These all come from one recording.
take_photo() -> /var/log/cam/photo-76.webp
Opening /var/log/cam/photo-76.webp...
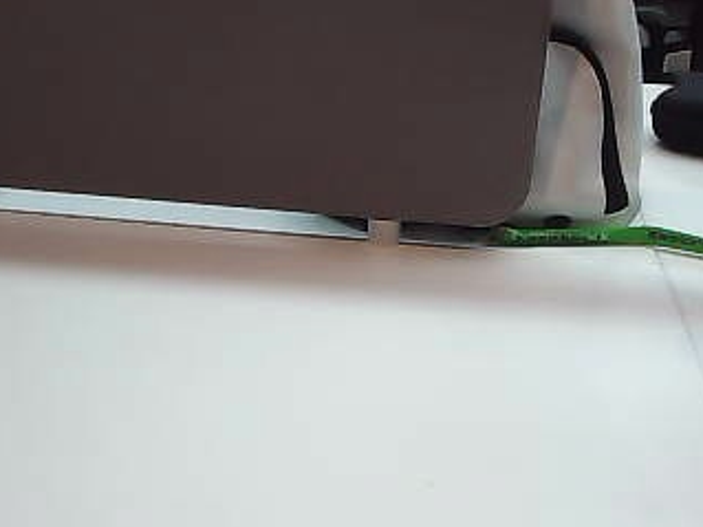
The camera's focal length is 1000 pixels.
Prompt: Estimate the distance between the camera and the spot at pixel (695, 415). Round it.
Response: That's 51 centimetres.

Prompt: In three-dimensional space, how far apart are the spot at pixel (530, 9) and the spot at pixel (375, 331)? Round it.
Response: About 23 centimetres.

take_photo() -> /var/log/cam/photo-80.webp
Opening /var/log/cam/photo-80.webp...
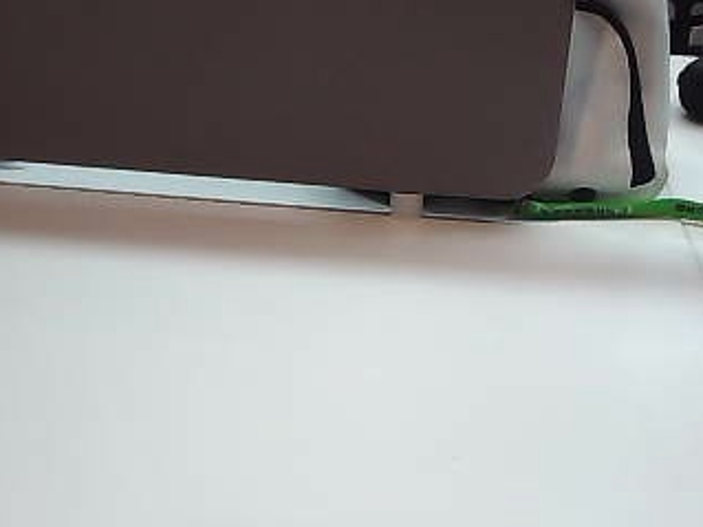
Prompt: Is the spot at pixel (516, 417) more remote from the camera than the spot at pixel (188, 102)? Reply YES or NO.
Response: NO

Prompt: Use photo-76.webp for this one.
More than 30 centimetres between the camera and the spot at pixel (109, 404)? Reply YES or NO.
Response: YES

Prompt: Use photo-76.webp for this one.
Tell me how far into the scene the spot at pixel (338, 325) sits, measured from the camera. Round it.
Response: Roughly 59 centimetres.

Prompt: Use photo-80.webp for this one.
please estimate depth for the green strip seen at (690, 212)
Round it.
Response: Its depth is about 74 centimetres.

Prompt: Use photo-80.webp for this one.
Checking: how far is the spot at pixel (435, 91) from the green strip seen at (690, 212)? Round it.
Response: Estimated: 22 centimetres.

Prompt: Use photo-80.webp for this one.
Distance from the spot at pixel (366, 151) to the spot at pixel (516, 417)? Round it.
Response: About 29 centimetres.

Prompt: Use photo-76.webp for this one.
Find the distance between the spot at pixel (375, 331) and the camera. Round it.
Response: About 59 centimetres from the camera.

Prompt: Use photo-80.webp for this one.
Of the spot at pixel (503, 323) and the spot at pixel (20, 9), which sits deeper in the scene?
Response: The spot at pixel (20, 9), by depth.

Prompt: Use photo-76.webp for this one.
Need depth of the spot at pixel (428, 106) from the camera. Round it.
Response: 68 centimetres or so.

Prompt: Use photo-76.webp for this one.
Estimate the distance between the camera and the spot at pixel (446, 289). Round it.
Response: That's 65 centimetres.

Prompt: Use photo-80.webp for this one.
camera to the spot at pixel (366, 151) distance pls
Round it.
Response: Roughly 71 centimetres from the viewpoint.

